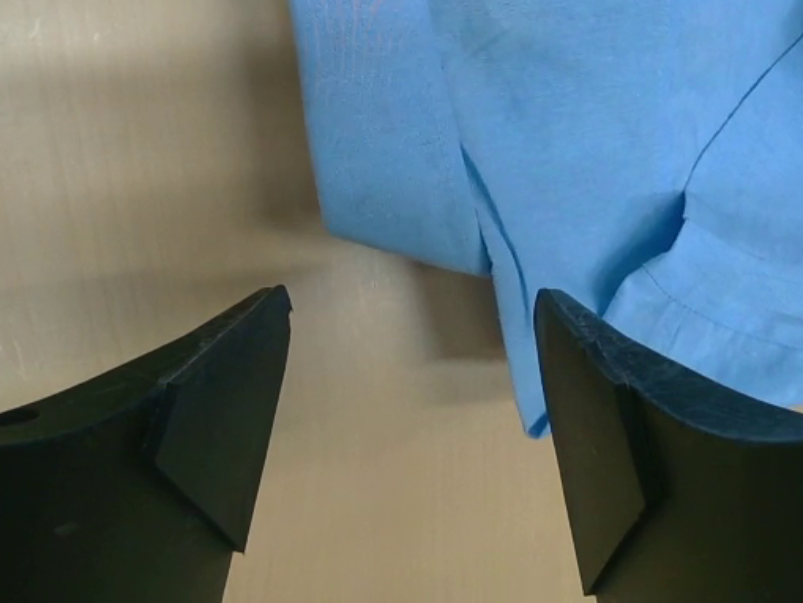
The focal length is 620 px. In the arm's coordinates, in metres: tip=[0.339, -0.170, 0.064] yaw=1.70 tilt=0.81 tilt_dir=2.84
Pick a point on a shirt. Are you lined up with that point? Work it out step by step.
Shirt: at (589, 82)
Where the gripper would land if lowered straight down: (354, 260)
Offset right in the picture: about 0.074 m
Offset up in the picture: about 0.054 m
Picture right, in the arm's axes = (cos(yaw), sin(yaw)) = (cos(1.70), sin(1.70)) = (-0.129, 0.992)
Picture up, in the arm's axes = (-sin(yaw), cos(yaw)) = (-0.992, -0.129)
Move = offset right * picture right + offset up * picture up = 0.074 * (-0.129, 0.992) + 0.054 * (-0.992, -0.129) = (-0.063, 0.066) m
Goal = tip + move = (0.339, -0.170) + (-0.063, 0.066) = (0.276, -0.104) m
Length of the move = sqrt((-0.063)^2 + 0.066^2) = 0.091 m
Lined up (within 0.02 m)? 0.091 >= 0.02, so no
